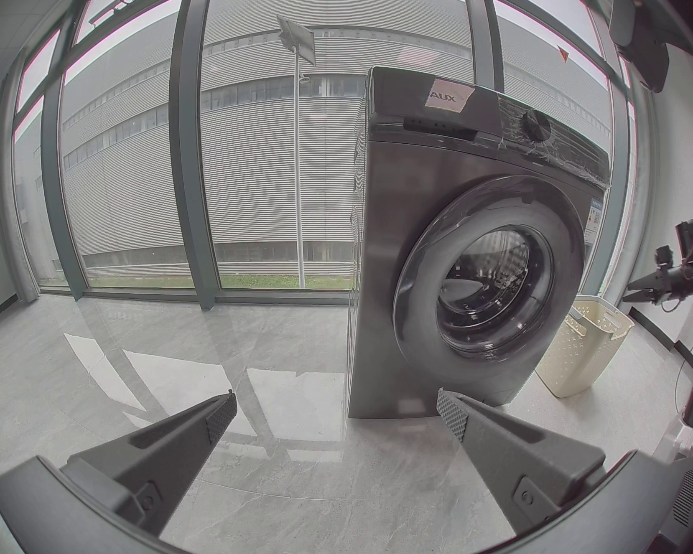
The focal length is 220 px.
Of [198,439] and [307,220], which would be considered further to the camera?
[307,220]

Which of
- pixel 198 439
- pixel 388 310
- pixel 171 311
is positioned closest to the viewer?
pixel 198 439

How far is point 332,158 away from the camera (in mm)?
960

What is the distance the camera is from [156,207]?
945 mm

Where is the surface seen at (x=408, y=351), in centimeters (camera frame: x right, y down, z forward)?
(12.6, 14.9, 41.5)

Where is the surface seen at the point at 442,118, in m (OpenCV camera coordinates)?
(0.143, -0.233, 0.264)

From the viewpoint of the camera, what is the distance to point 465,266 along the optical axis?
407 mm

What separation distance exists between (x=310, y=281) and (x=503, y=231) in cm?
101.5

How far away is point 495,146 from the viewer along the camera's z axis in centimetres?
28.0

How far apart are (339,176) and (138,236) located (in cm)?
129.2

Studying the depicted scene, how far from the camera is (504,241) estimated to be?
37.7cm

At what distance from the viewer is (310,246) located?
114.2cm

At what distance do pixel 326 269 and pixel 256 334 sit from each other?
1.677 feet

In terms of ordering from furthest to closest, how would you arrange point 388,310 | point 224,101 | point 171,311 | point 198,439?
point 171,311
point 224,101
point 388,310
point 198,439

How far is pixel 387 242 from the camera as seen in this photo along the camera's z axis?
0.36 meters

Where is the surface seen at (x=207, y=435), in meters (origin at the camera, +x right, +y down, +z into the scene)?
(-0.055, 0.064, 0.063)

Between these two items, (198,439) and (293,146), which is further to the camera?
(293,146)

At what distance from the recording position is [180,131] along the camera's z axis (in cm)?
71.4

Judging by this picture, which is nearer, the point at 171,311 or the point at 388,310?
the point at 388,310

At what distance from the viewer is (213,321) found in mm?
1002

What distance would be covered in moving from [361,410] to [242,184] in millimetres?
1111

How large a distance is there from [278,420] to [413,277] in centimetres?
58.9

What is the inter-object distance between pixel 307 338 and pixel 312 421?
413mm
